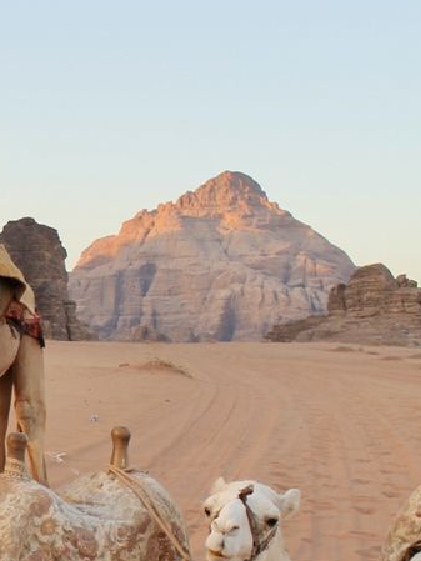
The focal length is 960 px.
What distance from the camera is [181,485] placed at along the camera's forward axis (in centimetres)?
881

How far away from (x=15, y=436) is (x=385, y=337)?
171 feet

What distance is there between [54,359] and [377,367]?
10512 mm

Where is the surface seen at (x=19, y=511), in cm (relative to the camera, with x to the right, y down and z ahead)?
(-62, 75, 310)

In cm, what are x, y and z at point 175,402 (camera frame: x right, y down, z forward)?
(-62, 217, 1705)

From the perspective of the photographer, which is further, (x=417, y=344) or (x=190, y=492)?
(x=417, y=344)

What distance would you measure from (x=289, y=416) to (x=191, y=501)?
7.35 metres

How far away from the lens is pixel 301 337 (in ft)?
199

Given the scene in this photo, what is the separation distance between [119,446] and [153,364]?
2168 centimetres

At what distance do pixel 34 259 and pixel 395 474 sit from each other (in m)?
51.1

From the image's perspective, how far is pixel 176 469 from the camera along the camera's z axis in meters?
9.70

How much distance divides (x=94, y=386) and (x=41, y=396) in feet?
42.2

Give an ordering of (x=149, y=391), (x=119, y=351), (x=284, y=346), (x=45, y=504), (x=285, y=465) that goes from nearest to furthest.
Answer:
1. (x=45, y=504)
2. (x=285, y=465)
3. (x=149, y=391)
4. (x=119, y=351)
5. (x=284, y=346)

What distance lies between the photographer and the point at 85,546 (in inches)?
126

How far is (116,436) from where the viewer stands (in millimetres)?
3684

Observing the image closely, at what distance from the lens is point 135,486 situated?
3.52m

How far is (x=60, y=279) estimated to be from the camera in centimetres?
5919

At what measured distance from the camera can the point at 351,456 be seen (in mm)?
10849

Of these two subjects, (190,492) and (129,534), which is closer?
(129,534)

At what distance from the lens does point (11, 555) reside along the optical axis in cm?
303

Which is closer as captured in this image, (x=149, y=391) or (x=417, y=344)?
(x=149, y=391)

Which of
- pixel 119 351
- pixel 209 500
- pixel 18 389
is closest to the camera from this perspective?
pixel 209 500

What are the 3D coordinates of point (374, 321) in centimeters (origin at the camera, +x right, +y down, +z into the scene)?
(993, 251, 5843)
